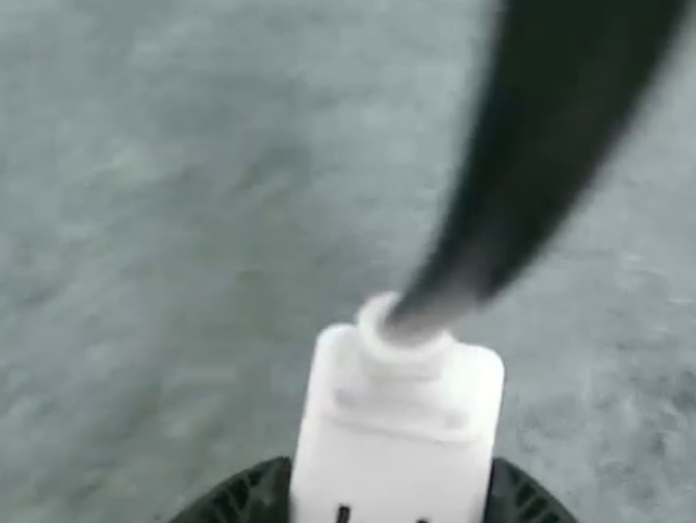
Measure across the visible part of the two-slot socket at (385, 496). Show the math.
Real size: about 3.3 cm
Edges: (292, 479), (482, 514)
Apparent size = sqrt((482 - 292)^2 + (514 - 479)^2) = 193 px
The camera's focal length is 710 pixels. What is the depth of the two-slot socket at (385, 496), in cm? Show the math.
Distance from the camera = focal length * real size / apparent size = 710 * 3.3 / 193 = 12.1 cm
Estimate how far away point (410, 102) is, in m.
0.20
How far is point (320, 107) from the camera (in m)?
0.20
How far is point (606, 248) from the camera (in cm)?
20.9
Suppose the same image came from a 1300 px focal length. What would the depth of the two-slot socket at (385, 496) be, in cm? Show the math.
Distance from the camera = focal length * real size / apparent size = 1300 * 3.3 / 193 = 22.2 cm
